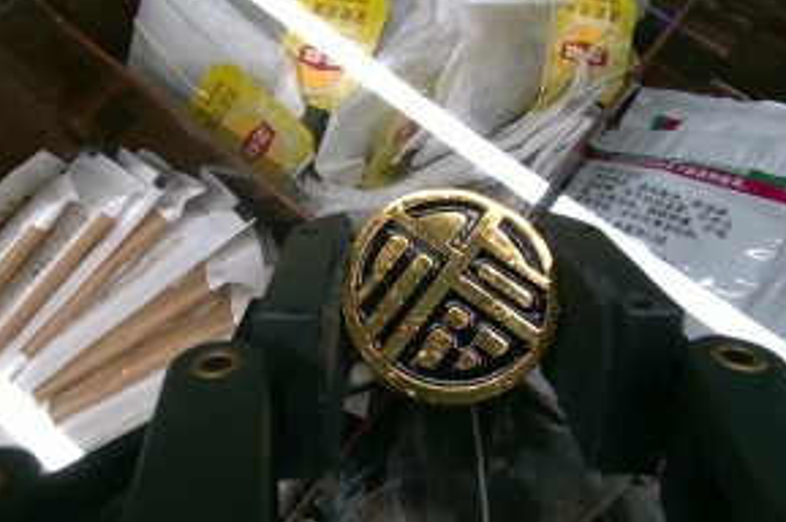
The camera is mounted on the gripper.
To grasp the gold knob, what opening width is needed?
A. 1.8 cm
B. 3.0 cm
C. 8.5 cm
D. 5.1 cm
B
